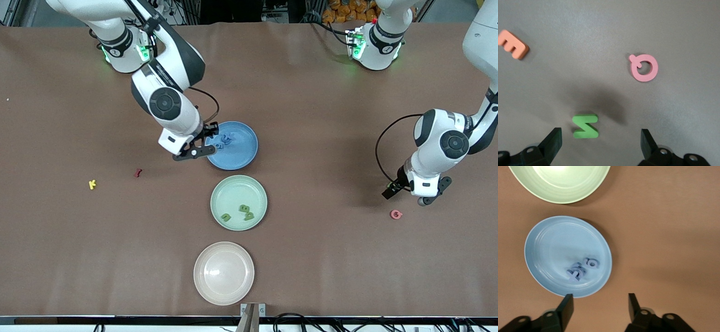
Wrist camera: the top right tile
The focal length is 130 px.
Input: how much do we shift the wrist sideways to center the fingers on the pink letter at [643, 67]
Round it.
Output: 5 centimetres right
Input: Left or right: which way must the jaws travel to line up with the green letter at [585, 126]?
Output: left
